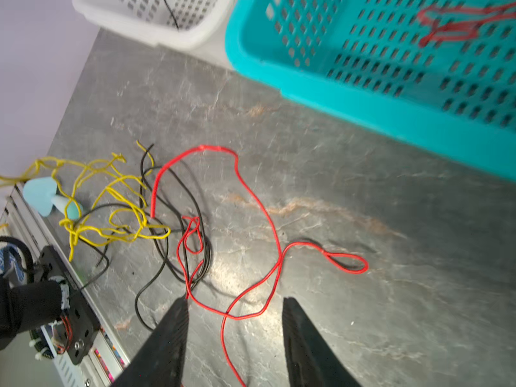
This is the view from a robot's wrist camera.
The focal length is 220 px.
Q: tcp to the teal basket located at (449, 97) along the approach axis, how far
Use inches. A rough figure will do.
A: 5in
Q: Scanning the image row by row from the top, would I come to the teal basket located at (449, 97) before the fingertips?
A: yes
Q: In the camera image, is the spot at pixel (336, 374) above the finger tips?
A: no
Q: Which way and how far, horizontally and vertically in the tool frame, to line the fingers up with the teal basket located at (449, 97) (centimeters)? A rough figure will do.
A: right: 18cm; up: 7cm
